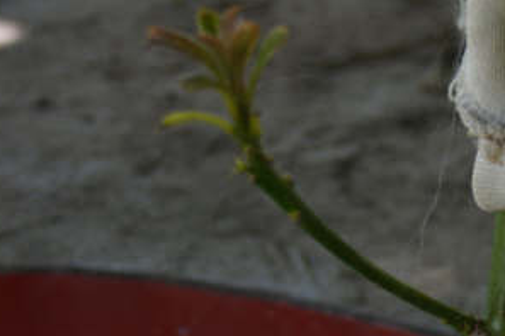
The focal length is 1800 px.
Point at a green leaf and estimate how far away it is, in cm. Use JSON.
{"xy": [187, 46], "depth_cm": 38.8}
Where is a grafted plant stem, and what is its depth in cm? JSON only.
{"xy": [344, 248], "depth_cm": 44.8}
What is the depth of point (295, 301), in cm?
77.4
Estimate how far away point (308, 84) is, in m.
1.018
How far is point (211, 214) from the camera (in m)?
0.856
